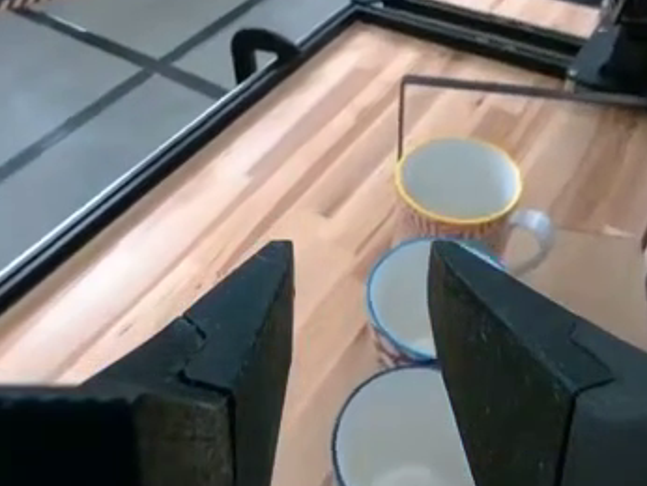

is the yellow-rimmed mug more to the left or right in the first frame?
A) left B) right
B) right
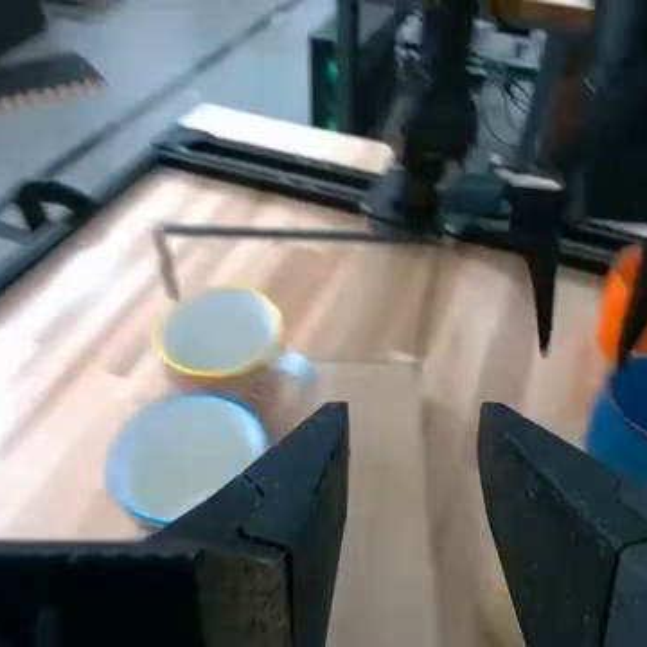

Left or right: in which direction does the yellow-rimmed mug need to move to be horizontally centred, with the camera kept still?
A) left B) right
B) right
